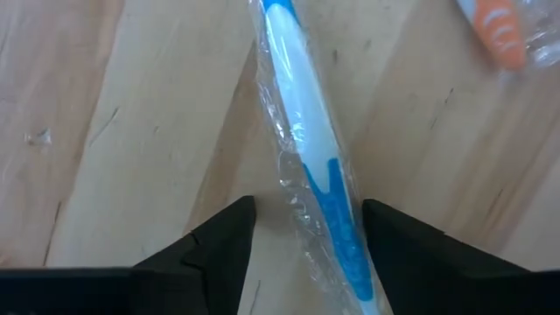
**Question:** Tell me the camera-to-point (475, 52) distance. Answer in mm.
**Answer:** Approx. 93 millimetres.

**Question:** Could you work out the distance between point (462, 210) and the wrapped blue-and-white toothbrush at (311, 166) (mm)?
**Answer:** Approx. 65 millimetres.

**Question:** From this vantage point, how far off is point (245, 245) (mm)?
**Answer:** Approx. 94 millimetres.

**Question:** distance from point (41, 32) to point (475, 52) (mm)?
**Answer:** Approx. 137 millimetres.

